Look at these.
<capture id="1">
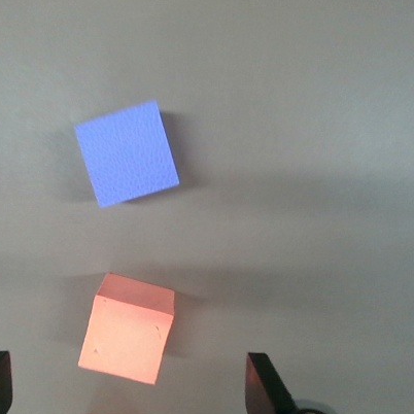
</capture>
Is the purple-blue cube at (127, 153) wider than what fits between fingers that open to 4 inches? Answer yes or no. No.
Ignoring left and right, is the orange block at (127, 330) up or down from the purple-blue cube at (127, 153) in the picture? Down.
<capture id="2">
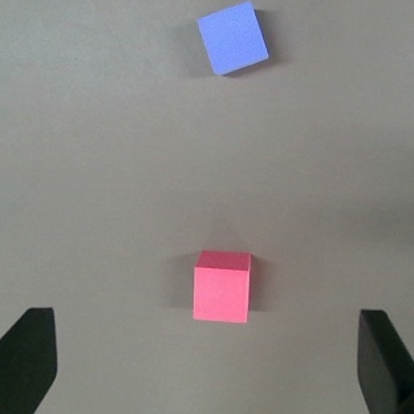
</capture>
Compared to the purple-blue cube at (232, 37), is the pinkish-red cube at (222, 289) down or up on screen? Down.
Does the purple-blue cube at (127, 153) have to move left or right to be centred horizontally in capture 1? Right.
